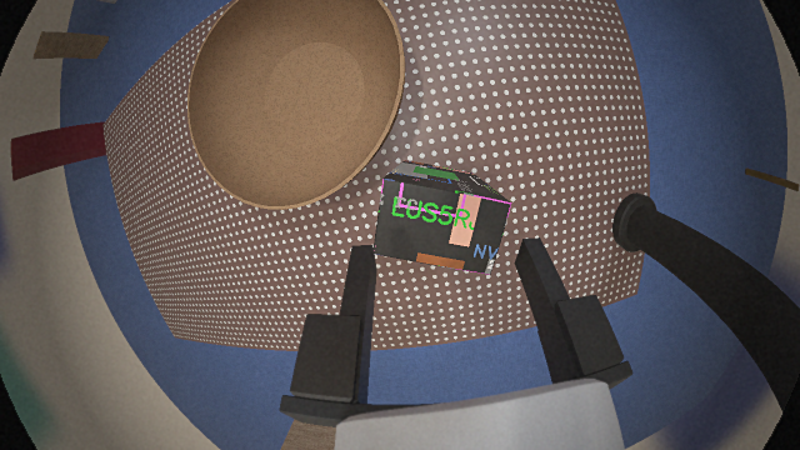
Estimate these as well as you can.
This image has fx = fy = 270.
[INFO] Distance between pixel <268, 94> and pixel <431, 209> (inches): 11.5
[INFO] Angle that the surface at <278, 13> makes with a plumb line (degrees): 30
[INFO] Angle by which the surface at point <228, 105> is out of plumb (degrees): 34
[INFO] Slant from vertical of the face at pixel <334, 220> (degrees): 90
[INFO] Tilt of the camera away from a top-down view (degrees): 19
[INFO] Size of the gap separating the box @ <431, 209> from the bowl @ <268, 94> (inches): 0.9
